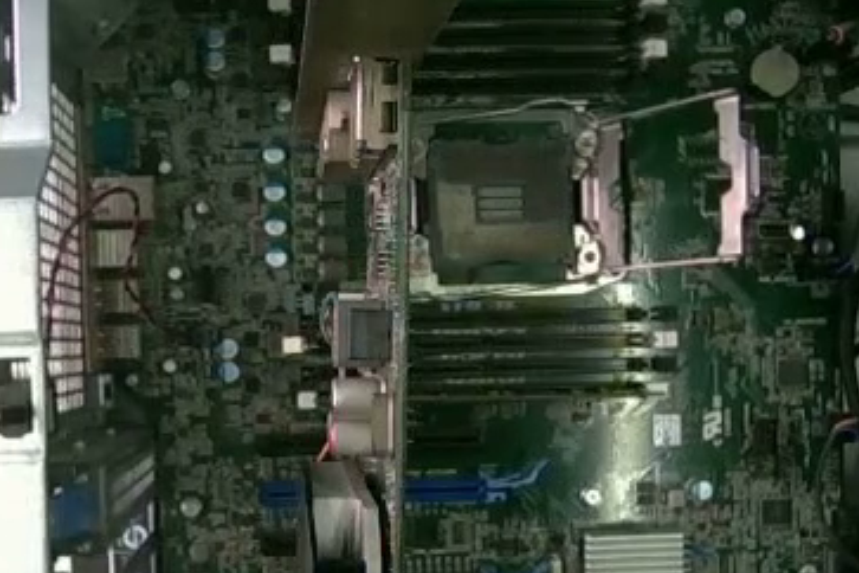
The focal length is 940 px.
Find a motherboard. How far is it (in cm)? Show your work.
Position in the image: (618, 159)
Opposite edges: (119, 380), (828, 341)
Apparent size = √((828 - 119)² + (380 - 341)²) = 710 px
Real size ≈ 29.2 cm
Distance = focal length · real size / apparent size = 940 · 29.2 / 710 = 38.7 cm
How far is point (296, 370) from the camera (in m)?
0.38
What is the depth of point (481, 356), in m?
0.38
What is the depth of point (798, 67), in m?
0.37
